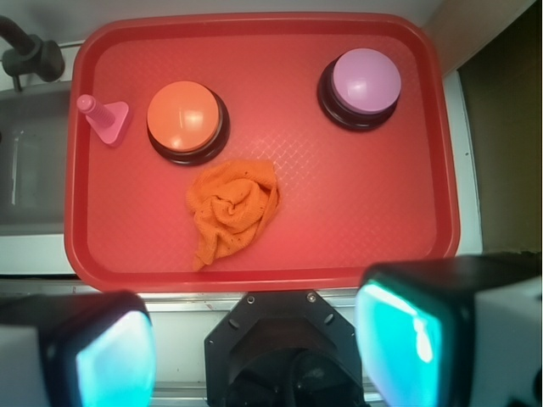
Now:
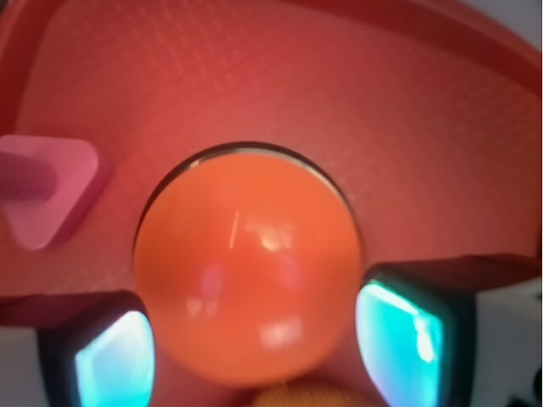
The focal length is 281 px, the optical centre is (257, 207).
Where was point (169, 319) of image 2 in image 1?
[161, 137]
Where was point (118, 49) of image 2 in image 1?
[125, 72]
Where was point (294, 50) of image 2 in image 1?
[190, 56]
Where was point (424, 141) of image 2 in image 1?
[247, 73]
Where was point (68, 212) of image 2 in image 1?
[120, 127]
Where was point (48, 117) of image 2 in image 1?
[103, 102]
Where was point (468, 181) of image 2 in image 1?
[270, 83]
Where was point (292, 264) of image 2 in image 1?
[194, 111]
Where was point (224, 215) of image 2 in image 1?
[171, 103]
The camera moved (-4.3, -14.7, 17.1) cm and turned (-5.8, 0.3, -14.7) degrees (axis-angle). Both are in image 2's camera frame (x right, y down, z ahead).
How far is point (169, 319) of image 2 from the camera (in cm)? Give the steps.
Match in image 1: (161, 137)
Lens distortion: small
Without the rotation = (161, 137) rotated by (5.8, -0.3, 14.7) degrees = (181, 83)
Disparity in y = 83 - 319 = -236 px
Pixels from centre = 83 - 207 = -124 px
Depth = (focal length × move down - pixels from centre × move ahead) / disparity = (281 × (-14.7) - (-124) × 17.1) / (-236) = (-4130.7 - (-2120.4)) / (-236) = -2010.3 / (-236) = 8.5 cm
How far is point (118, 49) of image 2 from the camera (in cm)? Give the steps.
Match in image 1: (125, 72)
Lens distortion: too large to triangulate
Depth ≈ 11.5 cm
